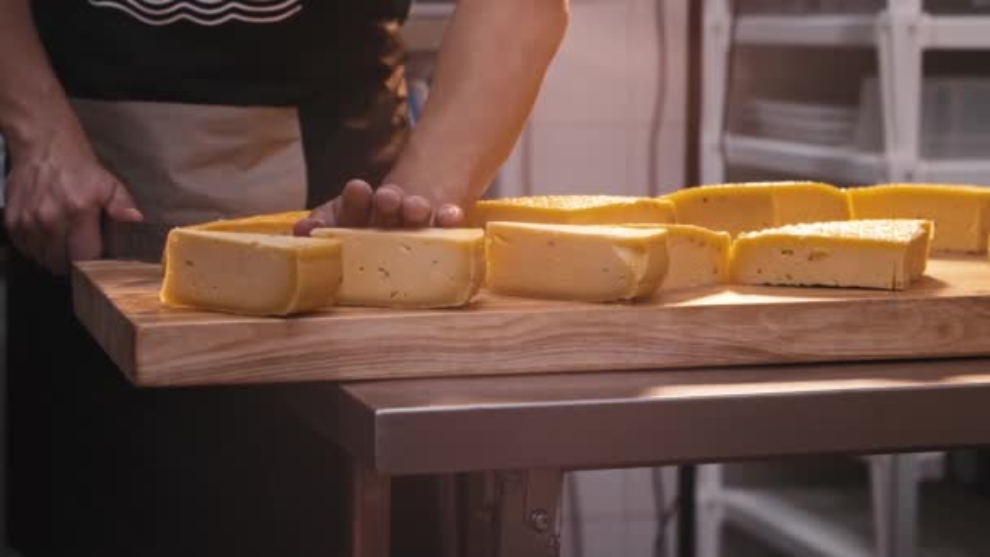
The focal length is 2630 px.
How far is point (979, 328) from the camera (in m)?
1.556
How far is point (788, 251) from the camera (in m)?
1.604
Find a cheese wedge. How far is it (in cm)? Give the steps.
Location: (573, 210)
Opposite edges: (469, 212), (673, 209)
Span in the image = sqrt((673 - 469)^2 + (212 - 209)^2) = 204 px
Actual span: about 13.0 cm
Distance from the camera = focal length * actual span / span in the image = 2630 * 13.0 / 204 = 167.6 cm
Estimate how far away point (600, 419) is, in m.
1.384
